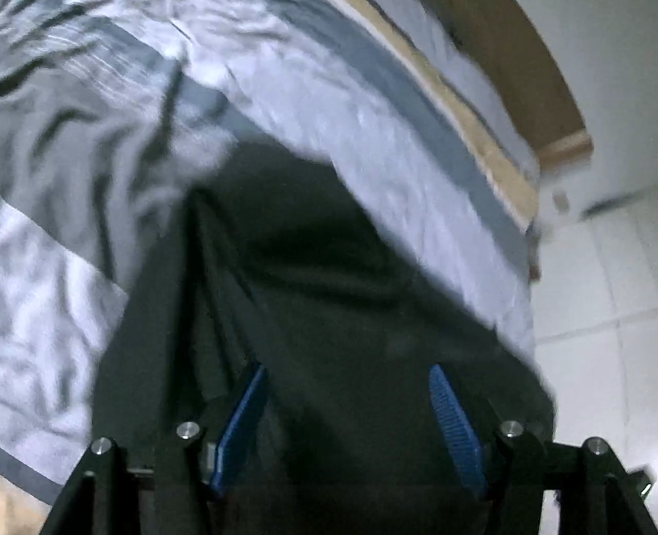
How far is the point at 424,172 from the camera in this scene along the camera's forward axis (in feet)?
2.08

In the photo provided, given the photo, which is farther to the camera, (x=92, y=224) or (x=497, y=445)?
(x=92, y=224)

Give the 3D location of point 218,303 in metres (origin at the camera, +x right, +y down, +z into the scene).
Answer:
(-0.091, 0.029, 0.249)

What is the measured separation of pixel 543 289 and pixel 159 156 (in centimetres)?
192.9

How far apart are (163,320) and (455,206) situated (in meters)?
0.67

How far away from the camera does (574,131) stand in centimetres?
113.6

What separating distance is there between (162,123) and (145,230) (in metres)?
0.13

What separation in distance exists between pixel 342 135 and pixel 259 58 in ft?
0.61

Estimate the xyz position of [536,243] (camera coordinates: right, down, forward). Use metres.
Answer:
(1.317, -0.171, 1.712)

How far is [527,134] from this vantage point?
4.155ft

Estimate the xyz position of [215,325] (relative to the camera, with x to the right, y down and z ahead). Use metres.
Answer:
(-0.091, 0.045, 0.238)

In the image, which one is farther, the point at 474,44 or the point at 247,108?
the point at 474,44

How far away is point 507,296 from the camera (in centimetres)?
79.0

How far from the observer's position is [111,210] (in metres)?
0.23

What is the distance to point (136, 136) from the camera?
0.26m

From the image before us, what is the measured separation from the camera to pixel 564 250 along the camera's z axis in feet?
5.11

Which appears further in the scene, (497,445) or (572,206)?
(572,206)

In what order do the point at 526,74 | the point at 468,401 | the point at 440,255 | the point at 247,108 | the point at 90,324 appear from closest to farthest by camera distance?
the point at 468,401
the point at 90,324
the point at 247,108
the point at 440,255
the point at 526,74

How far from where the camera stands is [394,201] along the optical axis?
1.708 ft

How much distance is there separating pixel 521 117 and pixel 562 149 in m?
0.29

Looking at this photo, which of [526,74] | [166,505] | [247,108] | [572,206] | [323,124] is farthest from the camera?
[572,206]

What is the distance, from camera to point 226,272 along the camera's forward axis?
26.5cm

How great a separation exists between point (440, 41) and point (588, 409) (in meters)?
1.68
